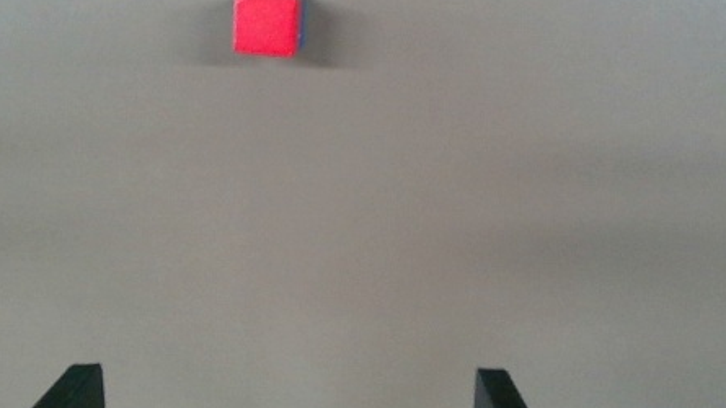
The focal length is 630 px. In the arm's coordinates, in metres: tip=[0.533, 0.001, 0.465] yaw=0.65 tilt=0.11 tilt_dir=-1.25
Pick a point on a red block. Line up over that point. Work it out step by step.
Red block: pixel (266, 20)
Going straight down, the gripper lands at: (339, 109)
Offset right in the image ≈ -0.058 m
Offset up in the image ≈ 0.088 m
Image right, in the arm's axes = (cos(yaw), sin(yaw)) = (cos(0.65), sin(0.65)) = (0.796, 0.605)
Image up, in the arm's axes = (-sin(yaw), cos(yaw)) = (-0.605, 0.796)
Move = offset right × image right + offset up × image up = -0.058 × (0.796, 0.605) + 0.088 × (-0.605, 0.796) = (-0.099, 0.035) m
Goal = tip + move = (0.533, 0.001) + (-0.099, 0.035) = (0.434, 0.036) m
Distance to move = √((-0.099)² + 0.035²) = 0.105 m
Lined up to begin with (within 0.02 m)? 0.105 ≥ 0.02, so no
